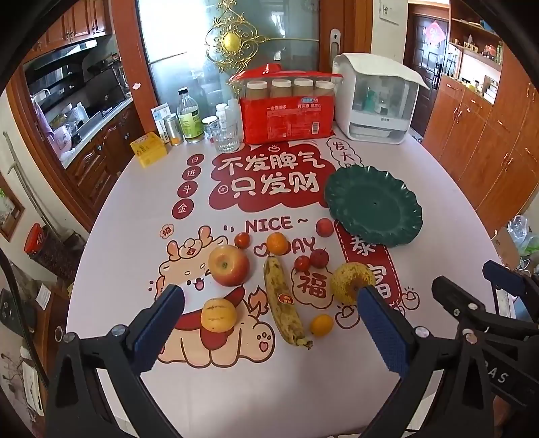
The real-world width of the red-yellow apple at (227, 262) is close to 2.5 in.
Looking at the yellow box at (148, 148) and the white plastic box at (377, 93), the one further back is the yellow box.
